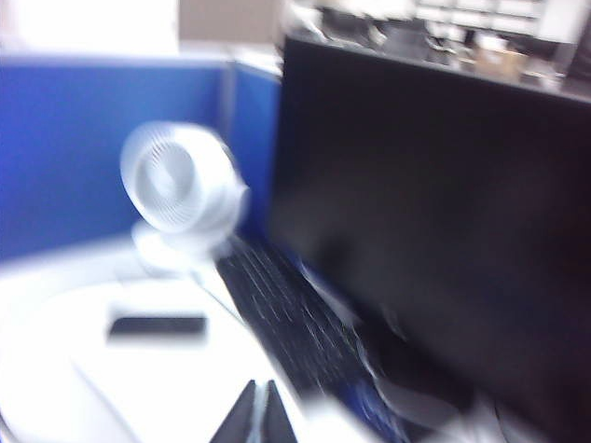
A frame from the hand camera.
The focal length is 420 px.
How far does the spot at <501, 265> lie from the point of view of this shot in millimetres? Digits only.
457
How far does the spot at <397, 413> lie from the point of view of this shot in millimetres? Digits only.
612
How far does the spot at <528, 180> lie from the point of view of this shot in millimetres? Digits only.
411
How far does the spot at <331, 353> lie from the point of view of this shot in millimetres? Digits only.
654
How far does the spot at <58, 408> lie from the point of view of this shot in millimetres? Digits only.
608
